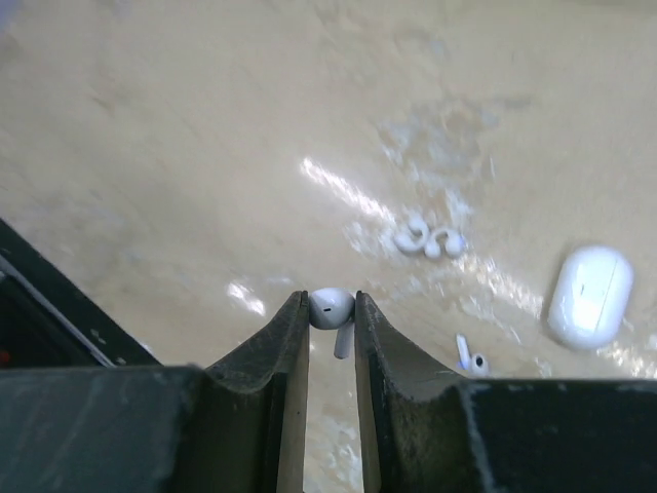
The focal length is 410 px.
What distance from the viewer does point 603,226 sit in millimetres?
271

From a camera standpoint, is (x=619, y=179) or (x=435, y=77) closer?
(x=619, y=179)

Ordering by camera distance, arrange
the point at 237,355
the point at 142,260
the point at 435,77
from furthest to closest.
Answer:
the point at 142,260 > the point at 435,77 > the point at 237,355

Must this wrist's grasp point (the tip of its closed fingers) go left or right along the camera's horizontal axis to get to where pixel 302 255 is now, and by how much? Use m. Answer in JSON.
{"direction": "left", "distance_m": 0.026}

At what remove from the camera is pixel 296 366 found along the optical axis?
8.0cm

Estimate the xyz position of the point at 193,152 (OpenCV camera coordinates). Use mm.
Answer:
(-132, -92, 372)

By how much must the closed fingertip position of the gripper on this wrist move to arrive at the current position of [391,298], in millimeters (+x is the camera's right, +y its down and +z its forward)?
(42, 16, 152)

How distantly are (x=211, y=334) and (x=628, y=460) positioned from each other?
335 millimetres

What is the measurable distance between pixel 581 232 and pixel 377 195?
0.478 feet

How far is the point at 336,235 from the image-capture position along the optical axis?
321 mm

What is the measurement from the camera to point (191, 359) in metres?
0.34

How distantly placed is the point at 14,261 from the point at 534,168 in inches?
19.37

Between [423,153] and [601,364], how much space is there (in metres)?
0.19

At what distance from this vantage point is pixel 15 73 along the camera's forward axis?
456 mm

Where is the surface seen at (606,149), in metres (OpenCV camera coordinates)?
(0.188, -0.072, 0.278)

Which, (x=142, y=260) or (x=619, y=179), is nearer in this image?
(x=619, y=179)

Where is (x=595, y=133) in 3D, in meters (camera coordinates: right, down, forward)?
(0.183, -0.084, 0.282)

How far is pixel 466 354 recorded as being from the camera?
0.28 m

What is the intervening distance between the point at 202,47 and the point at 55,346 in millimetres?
317

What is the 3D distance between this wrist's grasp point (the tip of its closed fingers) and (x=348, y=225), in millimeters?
175

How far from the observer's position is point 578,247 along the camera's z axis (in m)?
0.27

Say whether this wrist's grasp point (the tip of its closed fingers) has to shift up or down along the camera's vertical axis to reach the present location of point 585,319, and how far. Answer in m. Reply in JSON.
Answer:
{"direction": "down", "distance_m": 0.023}

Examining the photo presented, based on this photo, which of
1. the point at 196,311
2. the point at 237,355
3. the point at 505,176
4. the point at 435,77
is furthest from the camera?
the point at 196,311

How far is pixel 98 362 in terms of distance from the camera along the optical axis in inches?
14.26

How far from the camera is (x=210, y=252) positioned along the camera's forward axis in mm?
349

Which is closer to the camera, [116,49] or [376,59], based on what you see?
[376,59]

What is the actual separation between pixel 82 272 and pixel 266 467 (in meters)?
0.40
